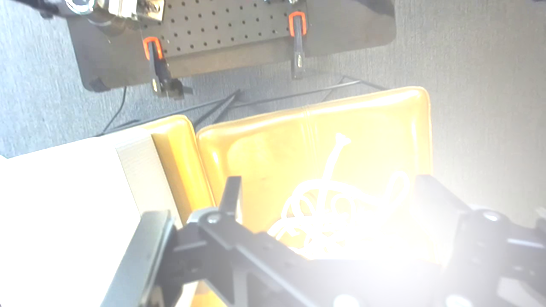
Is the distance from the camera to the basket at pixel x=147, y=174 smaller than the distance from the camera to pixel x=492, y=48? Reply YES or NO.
YES

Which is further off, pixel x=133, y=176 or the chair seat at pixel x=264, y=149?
chair seat at pixel x=264, y=149

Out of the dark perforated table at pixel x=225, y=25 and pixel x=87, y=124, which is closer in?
dark perforated table at pixel x=225, y=25

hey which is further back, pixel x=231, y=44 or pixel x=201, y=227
pixel x=231, y=44

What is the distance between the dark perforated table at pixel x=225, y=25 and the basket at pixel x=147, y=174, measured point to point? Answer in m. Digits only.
0.306

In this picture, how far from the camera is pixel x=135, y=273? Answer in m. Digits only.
0.086

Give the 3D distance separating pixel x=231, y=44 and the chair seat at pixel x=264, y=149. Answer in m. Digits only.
0.210

